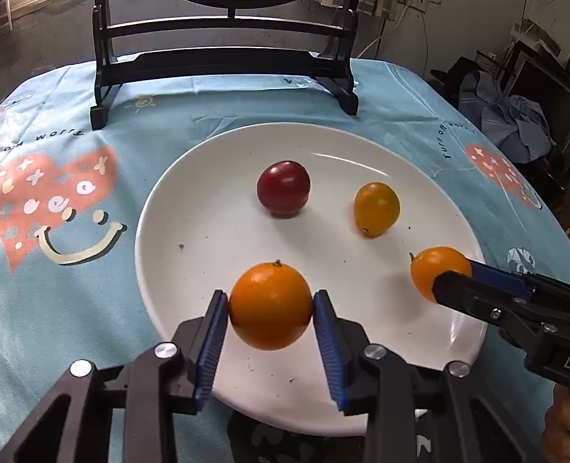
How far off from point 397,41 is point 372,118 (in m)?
0.898

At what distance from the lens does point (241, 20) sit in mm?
298

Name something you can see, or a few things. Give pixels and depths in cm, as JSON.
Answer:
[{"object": "yellow-orange oval fruit", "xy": [377, 209], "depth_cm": 21.0}, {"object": "dark red round fruit", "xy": [283, 187], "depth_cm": 20.1}, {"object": "pale blue printed tablecloth", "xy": [35, 301], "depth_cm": 13.8}, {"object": "white oval ceramic plate", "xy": [175, 226], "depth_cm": 18.9}]

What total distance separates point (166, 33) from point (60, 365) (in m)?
0.980

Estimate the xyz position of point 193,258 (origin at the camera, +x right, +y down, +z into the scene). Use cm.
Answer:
(-6.1, 1.8, 18.5)

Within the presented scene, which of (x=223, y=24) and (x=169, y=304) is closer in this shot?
(x=169, y=304)

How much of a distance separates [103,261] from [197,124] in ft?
0.592

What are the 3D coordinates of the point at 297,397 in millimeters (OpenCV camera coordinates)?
(8, 89, 136)

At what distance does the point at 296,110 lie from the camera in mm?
354

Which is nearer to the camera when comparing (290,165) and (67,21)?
(290,165)

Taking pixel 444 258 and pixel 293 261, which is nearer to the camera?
pixel 444 258

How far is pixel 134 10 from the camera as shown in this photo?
62.1 cm

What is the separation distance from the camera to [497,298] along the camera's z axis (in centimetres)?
10.9

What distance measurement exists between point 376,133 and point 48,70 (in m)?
1.060

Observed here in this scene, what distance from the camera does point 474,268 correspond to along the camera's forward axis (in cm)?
15.2

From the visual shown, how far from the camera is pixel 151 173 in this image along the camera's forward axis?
0.756ft

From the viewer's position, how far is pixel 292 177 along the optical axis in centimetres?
20.2

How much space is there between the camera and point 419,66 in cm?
104.4
